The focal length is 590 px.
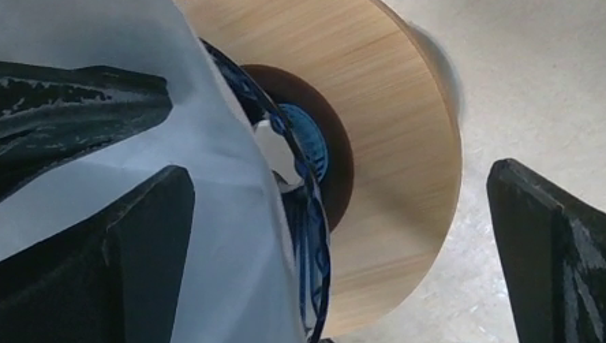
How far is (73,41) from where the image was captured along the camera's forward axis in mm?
113

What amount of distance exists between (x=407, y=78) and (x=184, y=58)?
67 mm

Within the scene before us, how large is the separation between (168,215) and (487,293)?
23.2 centimetres

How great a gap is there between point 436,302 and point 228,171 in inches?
9.14

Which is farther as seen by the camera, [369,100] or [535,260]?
[369,100]

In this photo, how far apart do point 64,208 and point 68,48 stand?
45mm

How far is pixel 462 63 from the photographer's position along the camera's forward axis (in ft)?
0.950

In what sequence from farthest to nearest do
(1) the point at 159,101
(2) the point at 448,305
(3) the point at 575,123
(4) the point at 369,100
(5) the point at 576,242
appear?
1. (2) the point at 448,305
2. (3) the point at 575,123
3. (4) the point at 369,100
4. (1) the point at 159,101
5. (5) the point at 576,242

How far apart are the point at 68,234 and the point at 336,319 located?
4.01 inches

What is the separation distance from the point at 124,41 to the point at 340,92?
6.9cm

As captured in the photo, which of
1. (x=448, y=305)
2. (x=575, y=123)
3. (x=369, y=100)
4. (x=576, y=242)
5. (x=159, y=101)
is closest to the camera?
(x=576, y=242)

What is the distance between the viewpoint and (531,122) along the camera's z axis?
28.4 cm

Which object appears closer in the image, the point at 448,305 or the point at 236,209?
the point at 236,209

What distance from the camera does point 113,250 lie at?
0.107 m

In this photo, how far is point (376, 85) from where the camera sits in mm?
164

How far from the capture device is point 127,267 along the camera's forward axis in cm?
11.2

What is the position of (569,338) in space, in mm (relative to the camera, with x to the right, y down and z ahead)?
(45, 28, 99)

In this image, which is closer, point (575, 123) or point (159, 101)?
point (159, 101)

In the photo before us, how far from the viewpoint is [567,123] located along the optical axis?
277 millimetres

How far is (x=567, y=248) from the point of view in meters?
0.100

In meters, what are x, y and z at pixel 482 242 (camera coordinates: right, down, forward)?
(0.095, 0.037, 0.311)

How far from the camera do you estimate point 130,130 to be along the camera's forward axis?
12.5 centimetres

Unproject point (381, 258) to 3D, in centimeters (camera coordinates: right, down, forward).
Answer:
(2.4, 2.6, 17.7)
